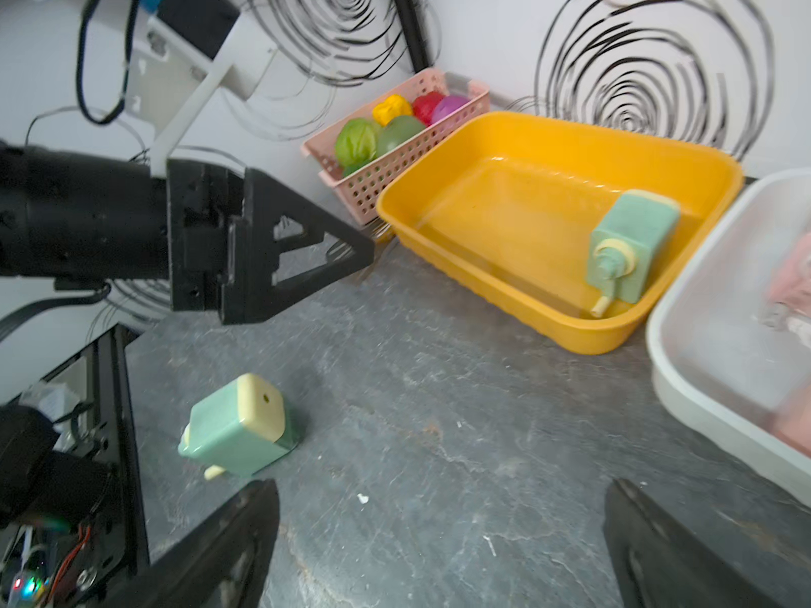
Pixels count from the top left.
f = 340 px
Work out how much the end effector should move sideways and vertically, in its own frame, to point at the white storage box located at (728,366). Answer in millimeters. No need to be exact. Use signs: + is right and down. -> +238, +82
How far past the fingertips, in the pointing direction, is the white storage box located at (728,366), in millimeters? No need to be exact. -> 169
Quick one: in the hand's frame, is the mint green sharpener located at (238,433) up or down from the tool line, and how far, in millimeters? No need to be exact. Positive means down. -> +142
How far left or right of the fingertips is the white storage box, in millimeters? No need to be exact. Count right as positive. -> +238
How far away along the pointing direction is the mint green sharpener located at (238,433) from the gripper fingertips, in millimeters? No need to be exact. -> 156
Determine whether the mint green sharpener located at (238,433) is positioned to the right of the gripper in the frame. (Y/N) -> N
